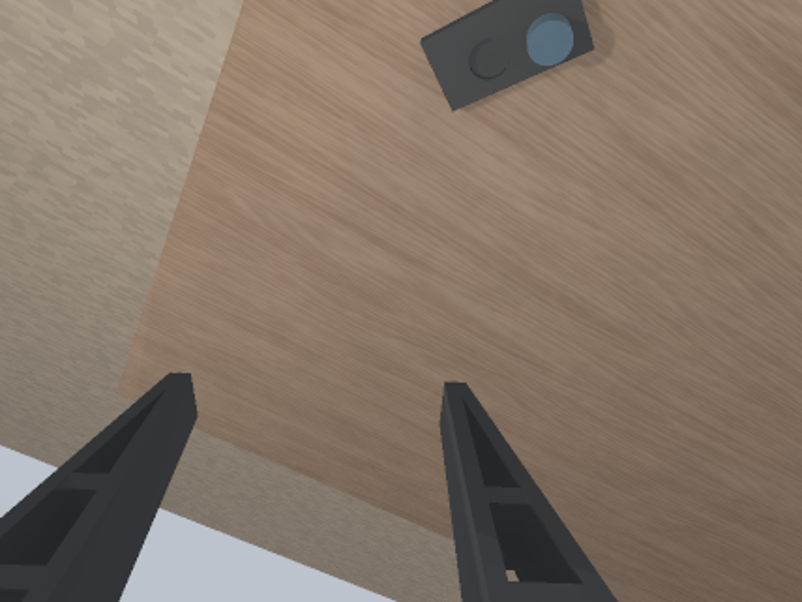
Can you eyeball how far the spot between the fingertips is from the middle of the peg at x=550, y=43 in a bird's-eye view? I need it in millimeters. About 65 mm.
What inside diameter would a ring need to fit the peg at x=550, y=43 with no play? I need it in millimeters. About 25 mm.
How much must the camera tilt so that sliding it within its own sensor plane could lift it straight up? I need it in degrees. About 43 deg.
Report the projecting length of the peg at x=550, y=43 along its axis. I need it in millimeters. About 14 mm.
